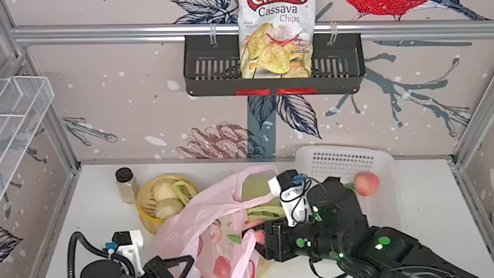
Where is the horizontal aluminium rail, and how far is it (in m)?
(426, 30), 0.967 m
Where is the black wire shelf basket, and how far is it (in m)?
(212, 64), 0.958 m
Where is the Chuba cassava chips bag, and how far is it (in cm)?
(277, 35), 87.0 cm
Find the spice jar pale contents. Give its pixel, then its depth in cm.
(126, 183), 107.2 cm
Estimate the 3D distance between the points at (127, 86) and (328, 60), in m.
0.535
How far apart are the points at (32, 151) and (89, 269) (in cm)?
62.4
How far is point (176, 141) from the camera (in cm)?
123.3
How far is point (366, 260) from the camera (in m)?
0.551
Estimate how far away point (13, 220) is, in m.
0.986
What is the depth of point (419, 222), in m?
1.095
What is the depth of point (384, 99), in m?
1.147
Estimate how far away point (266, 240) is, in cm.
67.5
